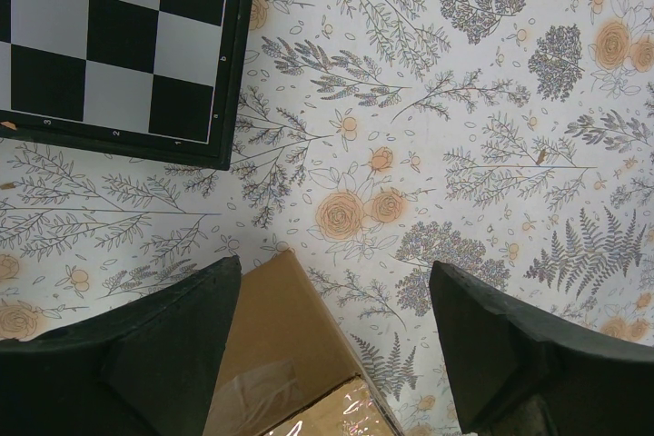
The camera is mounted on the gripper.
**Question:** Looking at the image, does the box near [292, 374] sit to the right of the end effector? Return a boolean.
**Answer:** False

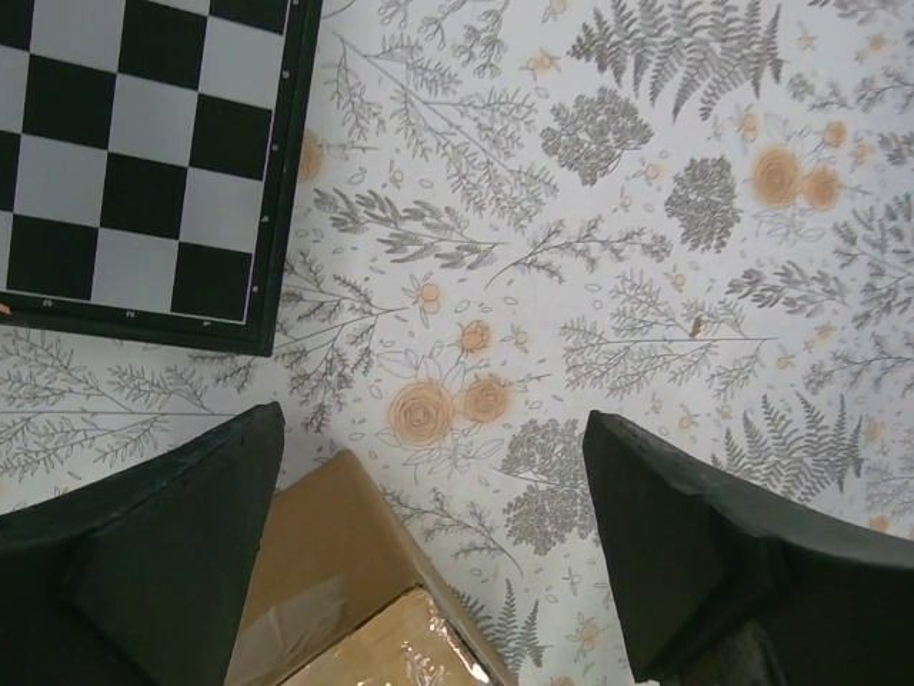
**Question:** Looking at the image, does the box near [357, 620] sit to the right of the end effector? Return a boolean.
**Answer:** False

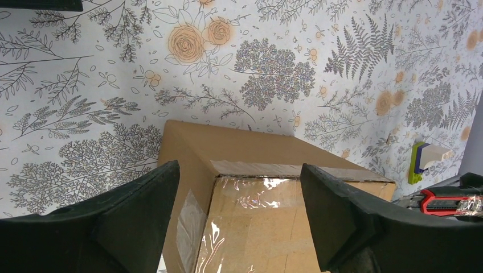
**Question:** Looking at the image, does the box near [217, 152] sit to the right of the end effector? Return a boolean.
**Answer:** False

